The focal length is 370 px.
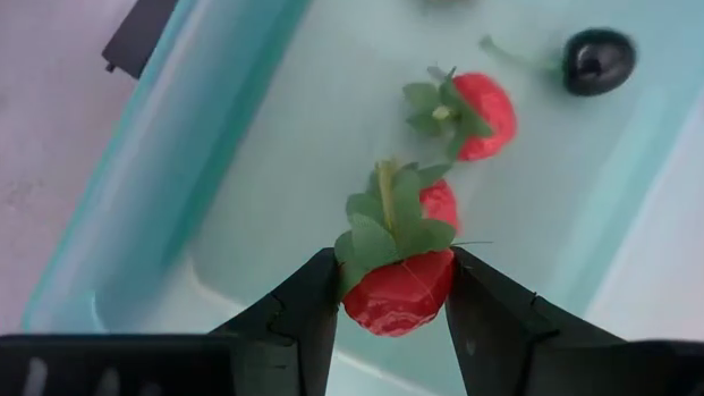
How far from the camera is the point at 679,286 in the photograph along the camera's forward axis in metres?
0.154

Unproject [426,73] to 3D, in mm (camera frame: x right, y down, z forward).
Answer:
(30, -49, 145)

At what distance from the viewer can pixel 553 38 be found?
0.483ft

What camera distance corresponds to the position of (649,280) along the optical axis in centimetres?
15.3

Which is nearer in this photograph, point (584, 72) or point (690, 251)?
point (584, 72)

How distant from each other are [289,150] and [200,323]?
0.253 feet

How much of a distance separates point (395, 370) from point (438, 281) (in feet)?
0.264

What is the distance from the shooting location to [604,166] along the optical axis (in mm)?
150

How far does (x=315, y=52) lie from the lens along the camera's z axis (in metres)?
0.142

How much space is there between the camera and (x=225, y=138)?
0.136 m

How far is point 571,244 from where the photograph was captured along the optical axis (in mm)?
151

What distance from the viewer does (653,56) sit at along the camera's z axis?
14.9 cm

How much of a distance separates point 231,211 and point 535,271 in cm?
12.6

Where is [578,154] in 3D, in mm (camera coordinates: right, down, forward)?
(94, -18, 150)

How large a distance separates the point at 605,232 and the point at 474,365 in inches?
4.37

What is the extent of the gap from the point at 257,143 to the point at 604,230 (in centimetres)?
14.7

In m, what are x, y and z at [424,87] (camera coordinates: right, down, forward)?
(0.028, -0.043, 0.143)

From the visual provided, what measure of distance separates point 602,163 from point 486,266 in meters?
0.099

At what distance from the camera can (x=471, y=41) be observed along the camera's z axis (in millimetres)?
145
